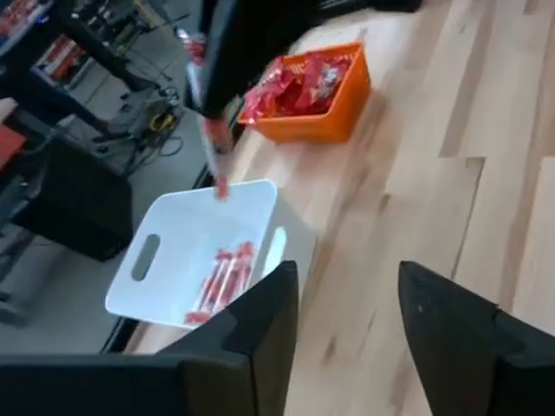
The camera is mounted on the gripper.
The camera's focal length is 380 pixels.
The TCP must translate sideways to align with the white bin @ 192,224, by 16.0 cm left.
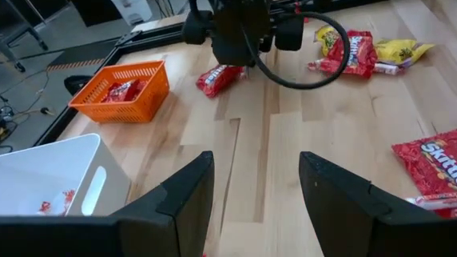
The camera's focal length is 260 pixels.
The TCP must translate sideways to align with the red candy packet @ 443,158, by 19.1 cm right.
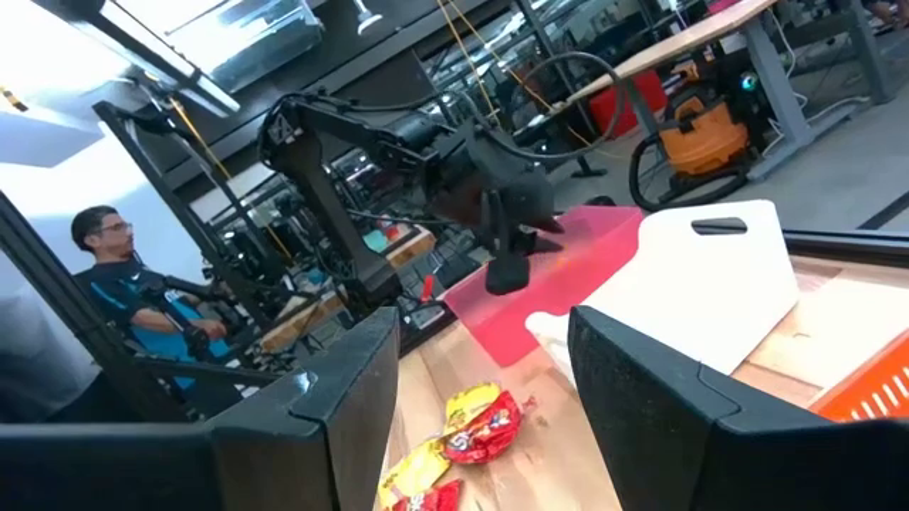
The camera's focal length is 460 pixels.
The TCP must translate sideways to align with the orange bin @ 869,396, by 18.6 cm right.
